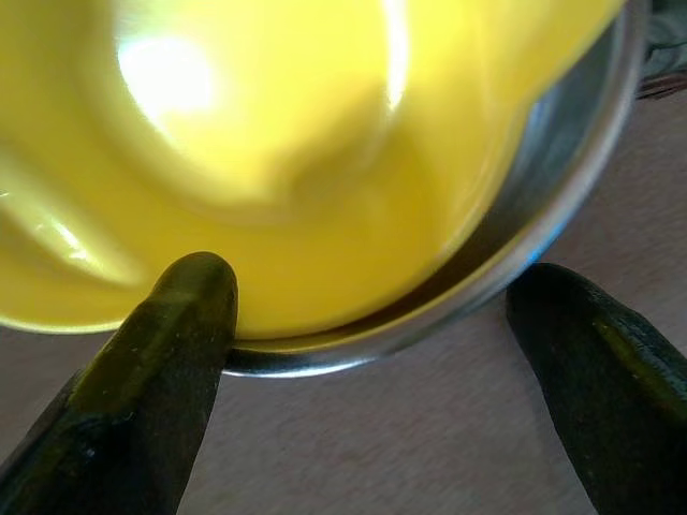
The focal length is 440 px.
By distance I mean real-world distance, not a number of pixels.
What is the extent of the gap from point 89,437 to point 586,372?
0.074m

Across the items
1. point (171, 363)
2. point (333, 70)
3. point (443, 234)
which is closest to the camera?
point (171, 363)

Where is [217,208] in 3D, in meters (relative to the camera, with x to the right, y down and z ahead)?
(-0.040, -0.015, 0.131)

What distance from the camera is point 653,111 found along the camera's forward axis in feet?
0.420

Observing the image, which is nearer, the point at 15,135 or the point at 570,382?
the point at 570,382

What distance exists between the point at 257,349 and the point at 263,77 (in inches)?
3.17

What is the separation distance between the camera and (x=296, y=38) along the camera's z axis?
0.399ft

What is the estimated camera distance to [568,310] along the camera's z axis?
0.254ft

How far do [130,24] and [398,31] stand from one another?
3.08 inches

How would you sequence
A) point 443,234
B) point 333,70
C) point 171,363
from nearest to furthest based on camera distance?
point 171,363 < point 443,234 < point 333,70

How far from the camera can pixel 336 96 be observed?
0.409 feet

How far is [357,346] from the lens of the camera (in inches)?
3.37

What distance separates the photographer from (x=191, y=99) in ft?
0.420

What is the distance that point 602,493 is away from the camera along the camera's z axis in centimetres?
6.7

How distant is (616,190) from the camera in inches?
4.74

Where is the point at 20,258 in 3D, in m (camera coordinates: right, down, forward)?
(-0.080, 0.000, 0.103)

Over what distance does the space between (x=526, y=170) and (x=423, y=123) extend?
3.4cm

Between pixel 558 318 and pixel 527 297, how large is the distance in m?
0.012

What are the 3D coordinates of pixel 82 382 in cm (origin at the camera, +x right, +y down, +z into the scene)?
(-3.7, 1.7, 5.8)

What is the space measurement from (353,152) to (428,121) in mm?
24

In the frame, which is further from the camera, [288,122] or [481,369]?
[288,122]

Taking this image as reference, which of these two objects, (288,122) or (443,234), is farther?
(288,122)

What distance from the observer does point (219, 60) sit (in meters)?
0.125
